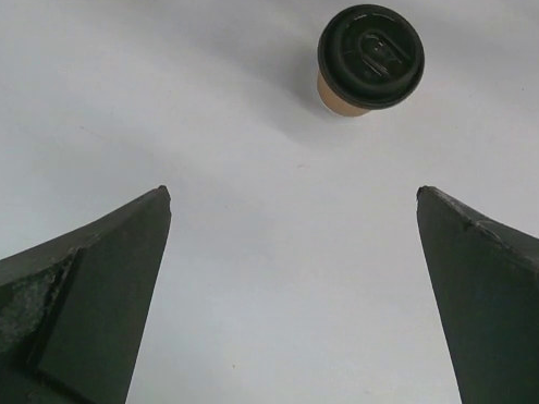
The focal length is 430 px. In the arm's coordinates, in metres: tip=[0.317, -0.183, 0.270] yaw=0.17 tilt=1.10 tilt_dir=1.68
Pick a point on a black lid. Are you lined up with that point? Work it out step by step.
Black lid: at (371, 49)
Where the gripper would land if it went straight down: (264, 222)
Offset right in the image ≈ 0.080 m
Offset up in the image ≈ 0.131 m
Image right, in the arm's axes = (cos(yaw), sin(yaw)) = (cos(0.17), sin(0.17)) = (0.986, 0.169)
Image up, in the arm's axes = (-sin(yaw), cos(yaw)) = (-0.169, 0.986)
Move = offset right * image right + offset up * image up = 0.080 * (0.986, 0.169) + 0.131 * (-0.169, 0.986) = (0.057, 0.143) m
Goal = tip + move = (0.317, -0.183) + (0.057, 0.143) = (0.374, -0.040) m
Distance to move = sqrt(0.057^2 + 0.143^2) = 0.154 m
Lined up (within 0.02 m)? 0.154 >= 0.02, so no
